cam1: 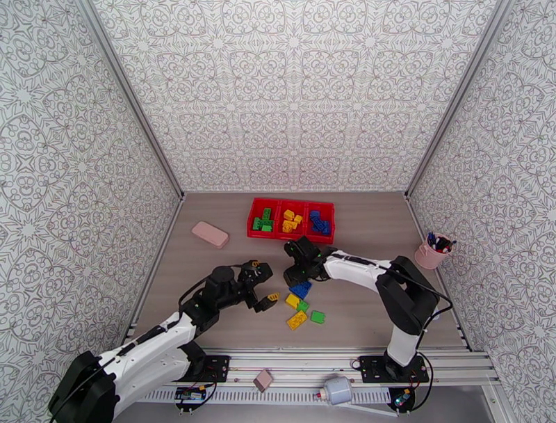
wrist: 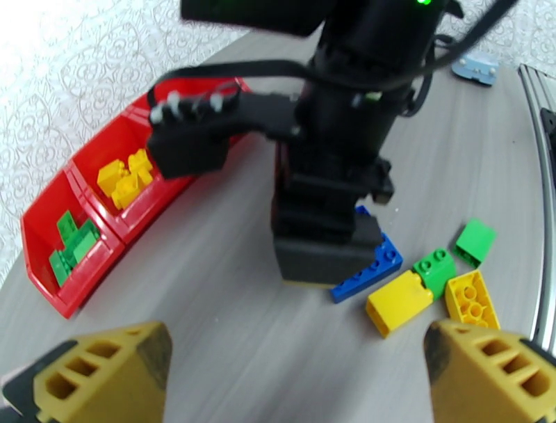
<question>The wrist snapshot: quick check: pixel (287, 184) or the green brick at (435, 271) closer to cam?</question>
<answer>pixel (287, 184)</answer>
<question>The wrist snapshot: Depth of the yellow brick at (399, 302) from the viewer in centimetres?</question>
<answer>18.7</answer>
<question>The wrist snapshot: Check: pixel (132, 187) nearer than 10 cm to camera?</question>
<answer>no</answer>
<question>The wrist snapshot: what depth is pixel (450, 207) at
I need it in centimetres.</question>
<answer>26.0</answer>
